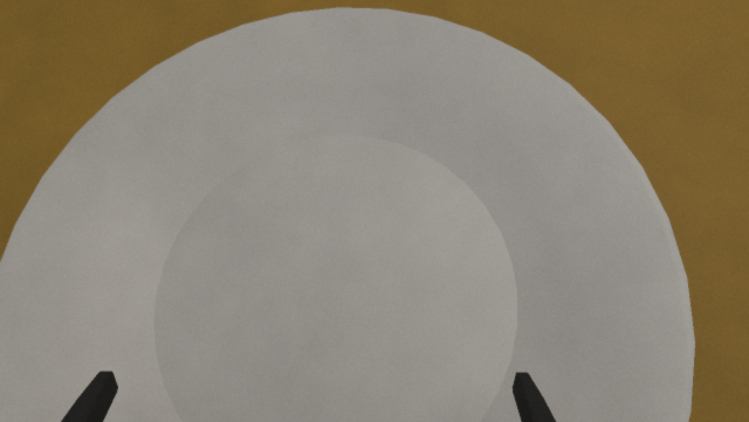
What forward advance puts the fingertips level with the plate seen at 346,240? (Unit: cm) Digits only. 7
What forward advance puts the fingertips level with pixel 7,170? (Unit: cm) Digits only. 11
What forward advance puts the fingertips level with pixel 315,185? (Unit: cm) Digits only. 9
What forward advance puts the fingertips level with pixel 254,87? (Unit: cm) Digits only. 12
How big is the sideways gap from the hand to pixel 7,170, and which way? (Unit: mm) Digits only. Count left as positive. 143
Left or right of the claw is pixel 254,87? left
